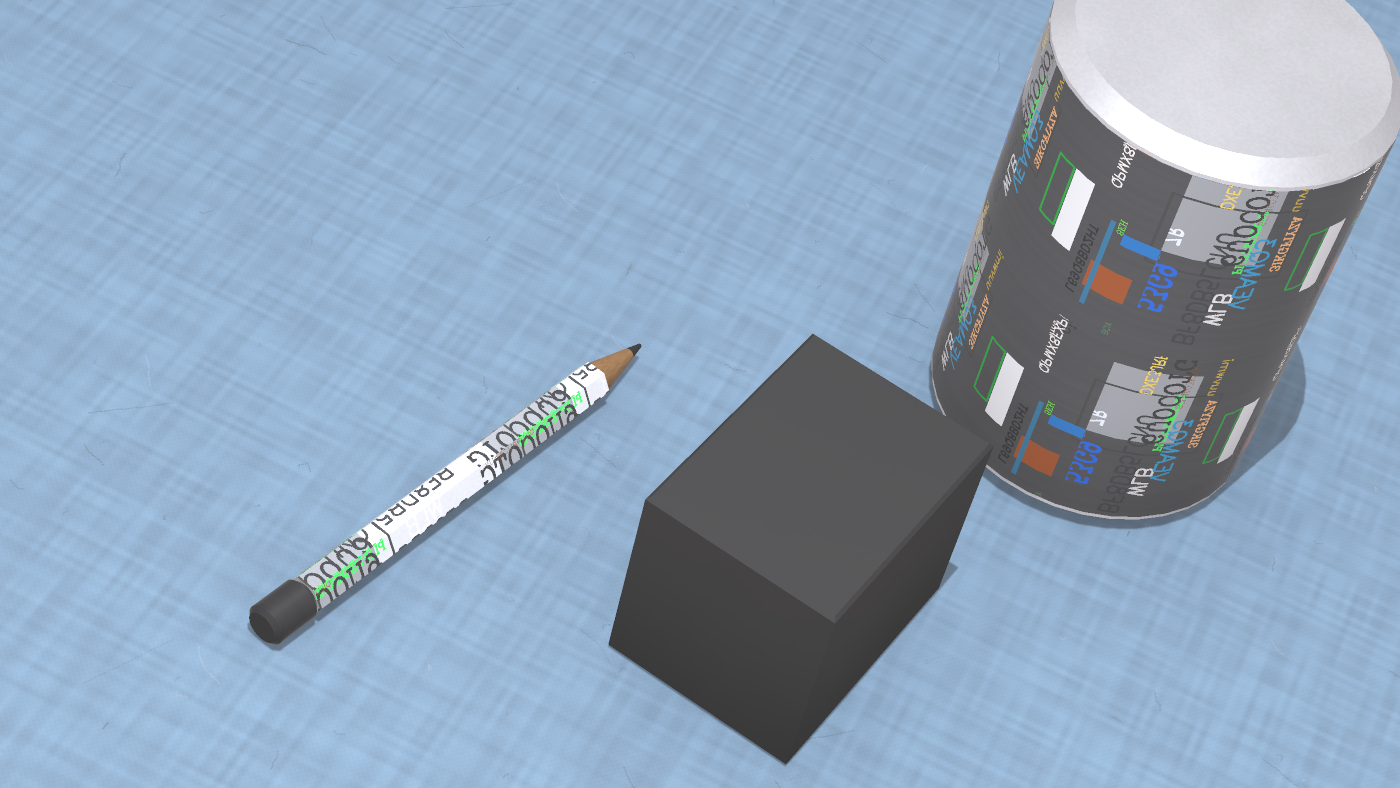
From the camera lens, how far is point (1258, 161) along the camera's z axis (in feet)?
1.809

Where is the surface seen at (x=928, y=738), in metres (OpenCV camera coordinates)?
(0.047, 0.070, 0.581)

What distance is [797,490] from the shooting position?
0.555m

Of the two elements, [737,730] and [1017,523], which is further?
[1017,523]

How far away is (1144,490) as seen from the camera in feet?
2.032

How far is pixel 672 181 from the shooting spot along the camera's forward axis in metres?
0.679

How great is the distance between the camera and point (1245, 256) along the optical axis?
0.566 m

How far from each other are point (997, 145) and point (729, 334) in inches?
4.04

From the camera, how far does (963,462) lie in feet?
1.864

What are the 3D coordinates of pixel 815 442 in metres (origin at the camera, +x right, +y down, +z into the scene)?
(0.023, 0.010, 0.565)

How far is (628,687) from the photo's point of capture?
1.892 feet

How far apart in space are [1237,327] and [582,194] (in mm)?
167

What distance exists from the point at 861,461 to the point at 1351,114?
0.391 ft

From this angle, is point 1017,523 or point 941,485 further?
point 1017,523

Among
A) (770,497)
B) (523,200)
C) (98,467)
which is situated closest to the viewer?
(770,497)

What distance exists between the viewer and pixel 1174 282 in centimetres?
57.2
